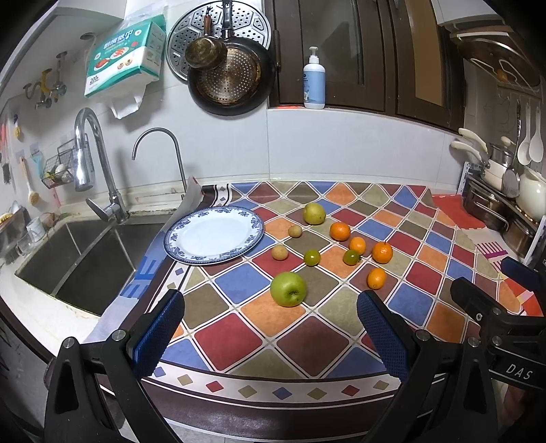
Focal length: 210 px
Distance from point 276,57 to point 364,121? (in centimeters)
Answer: That's roughly 31.1 centimeters.
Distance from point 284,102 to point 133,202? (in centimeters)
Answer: That's roughly 60.4 centimeters.
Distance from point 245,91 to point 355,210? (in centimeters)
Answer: That's roughly 41.3 centimeters.
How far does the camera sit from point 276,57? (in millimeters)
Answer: Point 276,57 sits about 443 millimeters away.
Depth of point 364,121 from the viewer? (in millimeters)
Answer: Depth: 489 millimeters.
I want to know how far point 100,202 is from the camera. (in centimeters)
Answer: It's about 62.8 centimeters away.
